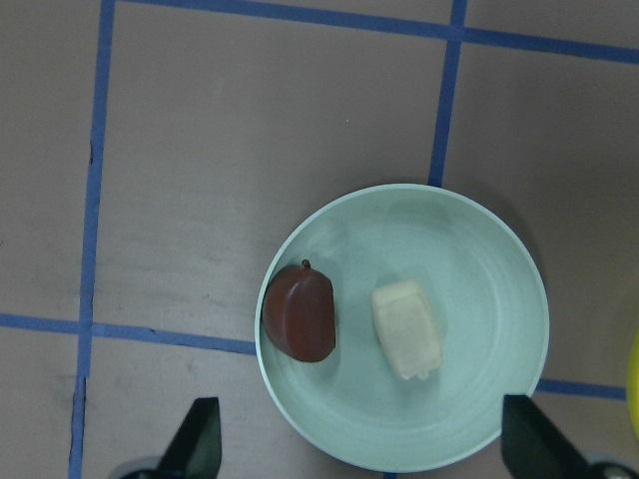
(1) How far into the scene is point (333,422), counting from the camera? Round it. Tell me briefly.
Solution: Point (333,422) is at a depth of 33 centimetres.
(2) Say whether point (499,455) is located less than 20 centimetres from the camera that shot this. True or false?
Solution: False
(3) Is it more than 19 centimetres from the camera to point (451,146)? True or false?
Solution: True
(4) How far off is point (402,162) from whoever took this picture? Round it. Tell me briefly.
Solution: Relative to the camera, point (402,162) sits at a depth of 32 centimetres.
